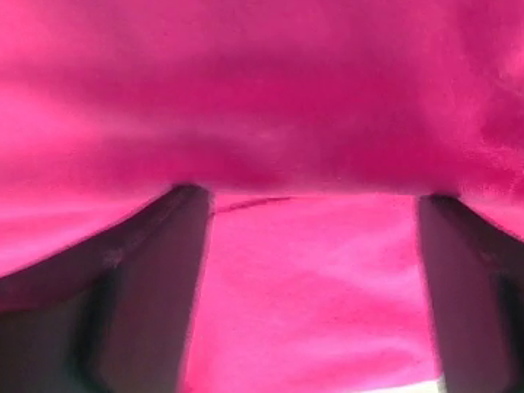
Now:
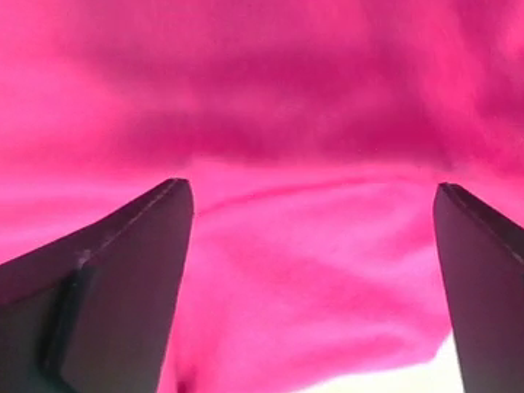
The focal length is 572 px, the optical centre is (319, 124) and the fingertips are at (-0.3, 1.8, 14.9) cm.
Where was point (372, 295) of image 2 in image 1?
[374, 308]
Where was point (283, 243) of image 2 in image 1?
[278, 255]
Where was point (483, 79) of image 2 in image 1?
[489, 100]
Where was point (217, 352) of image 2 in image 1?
[210, 371]
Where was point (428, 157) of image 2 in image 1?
[433, 179]
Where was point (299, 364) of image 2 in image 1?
[298, 382]
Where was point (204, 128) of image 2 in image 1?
[190, 143]
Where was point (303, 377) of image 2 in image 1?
out of view
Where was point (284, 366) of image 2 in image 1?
[282, 384]
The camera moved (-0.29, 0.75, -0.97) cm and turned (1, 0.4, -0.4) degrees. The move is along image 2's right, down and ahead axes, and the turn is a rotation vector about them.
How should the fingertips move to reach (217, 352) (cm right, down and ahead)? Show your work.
Match in image 1: (210, 371)
Lens distortion: small
Without the rotation = (210, 371) rotated by (-1, -0.4, 0.4) degrees = (203, 382)
Parallax in y = 382 - 352 = 30 px
Pixels from centre = 382 - 124 = 258 px
Depth = (focal length * move down - pixels from centre * move ahead) / parallax = (572 * 0.75 - 258 * (-0.97)) / 30 = (429 - (-250.26)) / 30 = 679.26 / 30 = 22.6 cm
Right of the camera = (x - centre x) * depth / focal length = (217 - 319) * 22.6 / 572 = -4.0 cm
Down from the camera = (y - centre y) * depth / focal length = (352 - 124) * 22.6 / 572 = 9.0 cm
From the fingertips = (right, down, depth) - fingertips = (-4.0, 9.0, 22.6) - (-0.3, 1.8, 14.9) = (-3.7, 7.2, 7.7) cm
Between the fingers? no
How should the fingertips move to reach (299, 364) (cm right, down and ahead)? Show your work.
Match in image 1: (298, 382)
Lens distortion: small
Without the rotation = (298, 382) rotated by (-1, -0.4, 0.4) degrees = (292, 394)
Parallax in y = 394 - 364 = 30 px
Pixels from centre = 394 - 124 = 270 px
Depth = (focal length * move down - pixels from centre * move ahead) / parallax = (572 * 0.75 - 270 * (-0.97)) / 30 = (429 - (-261.9)) / 30 = 690.9 / 30 = 23.0 cm
Right of the camera = (x - centre x) * depth / focal length = (299 - 319) * 23.0 / 572 = -0.8 cm
Down from the camera = (y - centre y) * depth / focal length = (364 - 124) * 23.0 / 572 = 9.7 cm
From the fingertips = (right, down, depth) - fingertips = (-0.8, 9.7, 23.0) - (-0.3, 1.8, 14.9) = (-0.5, 7.9, 8.1) cm
Between the fingers? no
